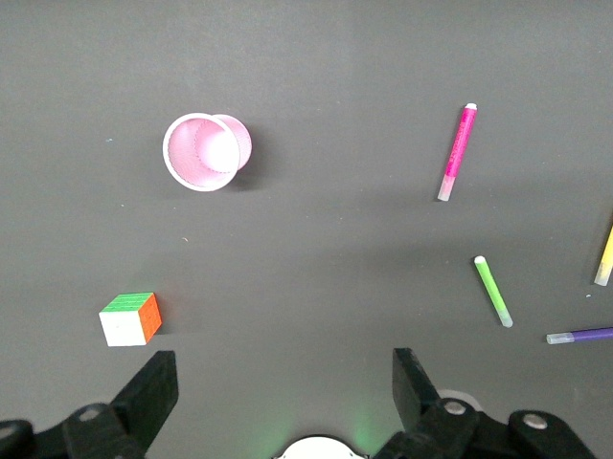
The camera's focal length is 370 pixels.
Along the approach direction, how far is the pink cup past the fingertips? [millimeters] 341 mm.
Should you shift left or right to be lined up with the pink marker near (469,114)? Right.
Before grasping, in my camera's picture, do I need to go up or down to point straight at the pink cup? Up.
Tell me the sideways distance I'd have to cover to line up with the pink cup. [millimeters] Left: 128 mm.
how much further does the gripper need to advance to be level with the pink marker
[millimeters] 338 mm.
